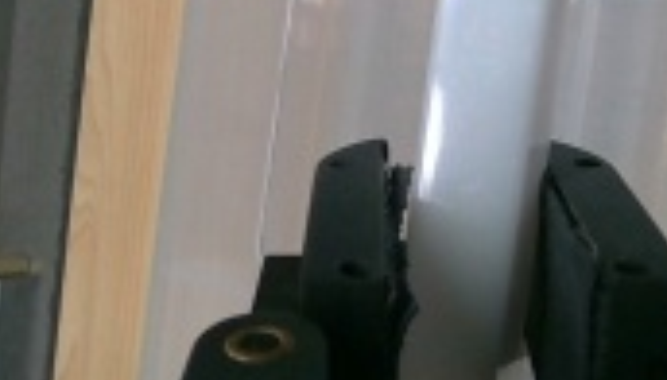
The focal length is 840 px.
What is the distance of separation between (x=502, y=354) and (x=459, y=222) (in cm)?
1.6

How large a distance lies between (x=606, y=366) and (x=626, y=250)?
1.2 centimetres

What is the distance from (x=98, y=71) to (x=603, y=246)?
0.44 meters

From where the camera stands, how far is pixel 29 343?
5.003 ft

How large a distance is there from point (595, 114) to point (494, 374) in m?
0.22

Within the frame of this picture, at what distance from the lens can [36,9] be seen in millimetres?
1524

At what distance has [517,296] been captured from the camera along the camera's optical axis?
0.327 ft

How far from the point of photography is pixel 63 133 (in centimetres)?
147.4

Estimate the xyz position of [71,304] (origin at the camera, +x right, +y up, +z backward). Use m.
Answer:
(-0.151, -0.066, -0.497)

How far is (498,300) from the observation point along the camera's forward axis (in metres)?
0.10

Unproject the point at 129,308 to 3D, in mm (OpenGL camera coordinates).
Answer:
(-110, -64, -466)

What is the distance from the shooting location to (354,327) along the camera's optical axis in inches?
3.26

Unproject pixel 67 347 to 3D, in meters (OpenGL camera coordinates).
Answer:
(-0.154, -0.091, -0.498)

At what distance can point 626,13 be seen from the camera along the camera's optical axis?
29.1cm

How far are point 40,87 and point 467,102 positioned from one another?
152.3cm

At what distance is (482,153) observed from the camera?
96mm

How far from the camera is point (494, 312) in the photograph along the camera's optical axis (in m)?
0.10
